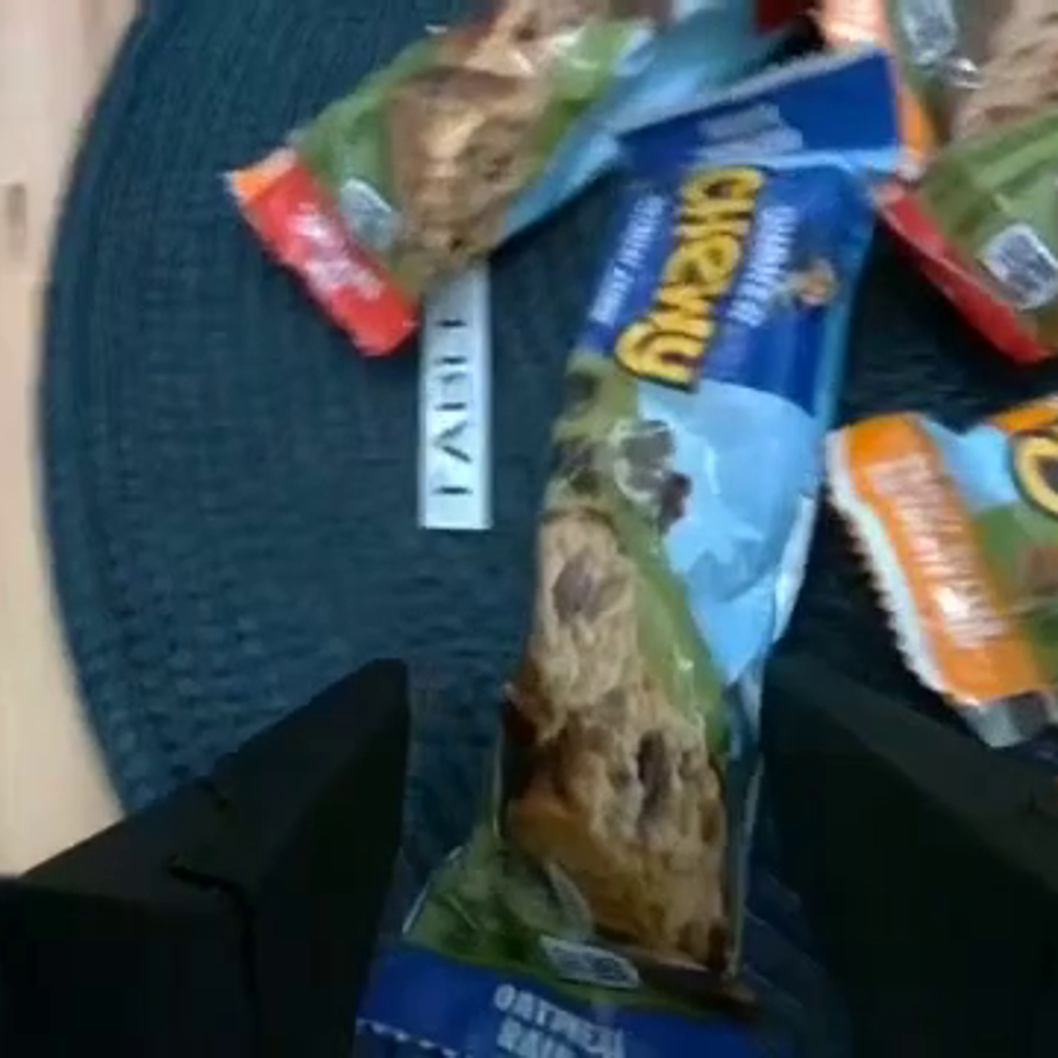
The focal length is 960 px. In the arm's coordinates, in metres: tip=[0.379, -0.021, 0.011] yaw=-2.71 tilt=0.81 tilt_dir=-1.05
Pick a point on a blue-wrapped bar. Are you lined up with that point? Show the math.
Blue-wrapped bar: pixel (674, 592)
Where the gripper would land if it went straight down: (591, 705)
Error right in the picture ~ 0.010 m
Error up in the picture ~ 0.013 m
Picture right, in the arm's axes = (cos(yaw), sin(yaw)) = (cos(-2.71), sin(-2.71)) = (-0.908, -0.418)
Picture up, in the arm's axes = (-sin(yaw), cos(yaw)) = (0.418, -0.908)
Move = error right * picture right + error up * picture up = 0.010 * (-0.908, -0.418) + 0.013 * (0.418, -0.908) = (-0.004, -0.016) m
Target = tip + move = (0.379, -0.021) + (-0.004, -0.016) = (0.375, -0.037) m
Distance to move = sqrt((-0.004)**2 + (-0.016)**2) = 0.016 m
Lined up (within 0.02 m)? 0.016 < 0.02, so yes
